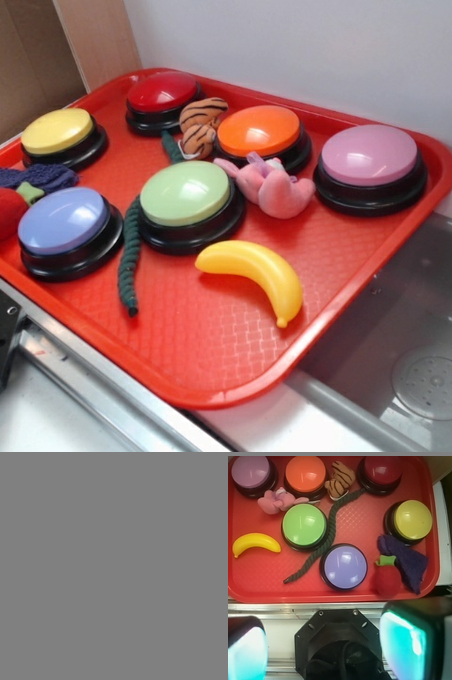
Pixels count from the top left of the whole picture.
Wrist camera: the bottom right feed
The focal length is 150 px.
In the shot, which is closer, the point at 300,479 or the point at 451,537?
the point at 300,479

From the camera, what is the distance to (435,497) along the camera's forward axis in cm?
31.0

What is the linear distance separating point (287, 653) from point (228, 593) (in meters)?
0.150

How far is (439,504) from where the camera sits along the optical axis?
31.1 cm

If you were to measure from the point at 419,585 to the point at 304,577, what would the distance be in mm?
208

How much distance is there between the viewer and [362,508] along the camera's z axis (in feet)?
0.944

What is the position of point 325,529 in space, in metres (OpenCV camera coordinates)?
(-0.023, -0.064, 0.256)

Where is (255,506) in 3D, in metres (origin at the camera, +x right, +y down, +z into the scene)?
(-0.158, -0.116, 0.270)

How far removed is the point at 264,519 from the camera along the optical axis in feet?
0.890

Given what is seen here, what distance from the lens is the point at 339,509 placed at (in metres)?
0.283

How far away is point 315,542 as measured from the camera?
0.250 m

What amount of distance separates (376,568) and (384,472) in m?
0.168

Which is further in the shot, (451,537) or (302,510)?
(451,537)

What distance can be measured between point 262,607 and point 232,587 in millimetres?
67

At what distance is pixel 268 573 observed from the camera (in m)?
0.269

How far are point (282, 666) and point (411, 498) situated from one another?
0.399 meters

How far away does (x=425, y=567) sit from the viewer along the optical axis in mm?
289

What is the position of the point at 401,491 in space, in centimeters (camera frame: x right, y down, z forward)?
(11.8, -14.6, 29.8)

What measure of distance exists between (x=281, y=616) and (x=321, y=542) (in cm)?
15.0

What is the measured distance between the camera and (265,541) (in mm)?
256
